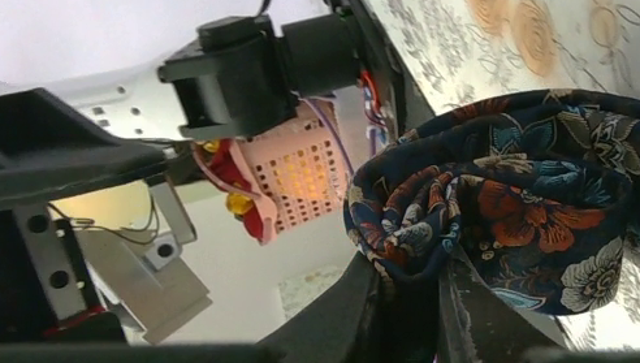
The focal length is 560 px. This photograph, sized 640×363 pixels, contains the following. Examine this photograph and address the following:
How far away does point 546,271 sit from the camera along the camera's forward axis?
12.6 centimetres

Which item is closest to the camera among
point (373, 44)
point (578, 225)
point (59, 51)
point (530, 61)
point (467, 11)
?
point (578, 225)

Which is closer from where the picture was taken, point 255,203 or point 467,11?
point 467,11

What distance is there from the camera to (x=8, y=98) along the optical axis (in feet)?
0.603

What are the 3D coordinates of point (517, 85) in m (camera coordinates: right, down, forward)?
(0.076, -0.037, 0.208)

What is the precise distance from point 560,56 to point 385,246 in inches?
3.93

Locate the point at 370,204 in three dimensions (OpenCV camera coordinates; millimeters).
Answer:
(12, 6, 136)

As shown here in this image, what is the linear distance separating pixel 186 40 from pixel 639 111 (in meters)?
0.716

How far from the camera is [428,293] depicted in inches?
4.23

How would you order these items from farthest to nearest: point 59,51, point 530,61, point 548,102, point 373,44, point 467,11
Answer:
point 59,51, point 373,44, point 467,11, point 530,61, point 548,102

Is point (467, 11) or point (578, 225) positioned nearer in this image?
point (578, 225)

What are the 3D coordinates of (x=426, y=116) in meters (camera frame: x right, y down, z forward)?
(0.069, -0.042, 0.356)

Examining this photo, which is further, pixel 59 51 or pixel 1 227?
pixel 59 51

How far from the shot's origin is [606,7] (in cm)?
13.9

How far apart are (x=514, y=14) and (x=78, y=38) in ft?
2.200

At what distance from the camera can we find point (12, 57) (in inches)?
29.44

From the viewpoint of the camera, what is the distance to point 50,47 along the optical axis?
749 millimetres

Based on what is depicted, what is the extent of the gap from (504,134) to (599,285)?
4.5 cm

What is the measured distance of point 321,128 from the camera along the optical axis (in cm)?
92.3

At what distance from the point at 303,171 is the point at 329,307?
2.746 ft

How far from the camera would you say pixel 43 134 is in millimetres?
174

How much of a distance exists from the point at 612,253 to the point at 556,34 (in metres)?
0.078

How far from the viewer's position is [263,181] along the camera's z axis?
3.040ft
